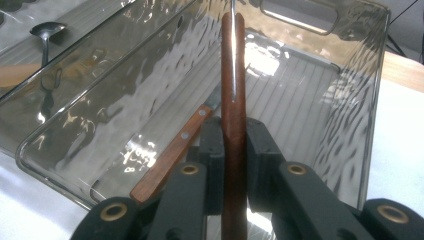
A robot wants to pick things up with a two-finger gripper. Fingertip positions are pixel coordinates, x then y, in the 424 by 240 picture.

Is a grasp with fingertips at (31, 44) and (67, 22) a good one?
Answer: Yes

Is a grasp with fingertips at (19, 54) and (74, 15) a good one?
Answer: Yes

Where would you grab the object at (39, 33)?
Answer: [[29, 51], [68, 21]]

